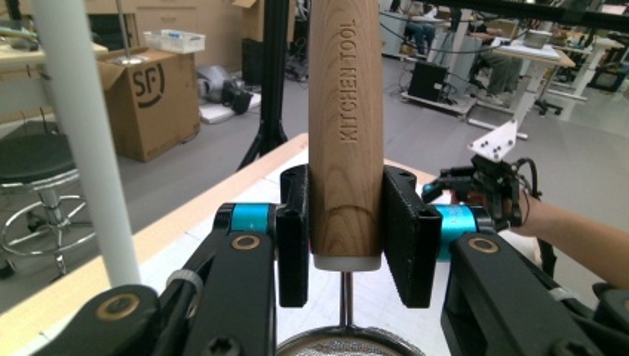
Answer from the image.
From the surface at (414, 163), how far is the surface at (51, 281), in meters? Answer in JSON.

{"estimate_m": 2.070}

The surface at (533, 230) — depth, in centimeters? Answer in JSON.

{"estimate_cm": 48.3}

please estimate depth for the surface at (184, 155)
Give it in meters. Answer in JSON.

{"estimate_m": 2.021}

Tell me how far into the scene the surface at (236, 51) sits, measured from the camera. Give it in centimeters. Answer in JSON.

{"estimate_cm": 349.7}

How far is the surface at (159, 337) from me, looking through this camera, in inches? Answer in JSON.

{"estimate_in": 2.2}

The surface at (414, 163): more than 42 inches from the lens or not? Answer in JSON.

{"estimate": true}

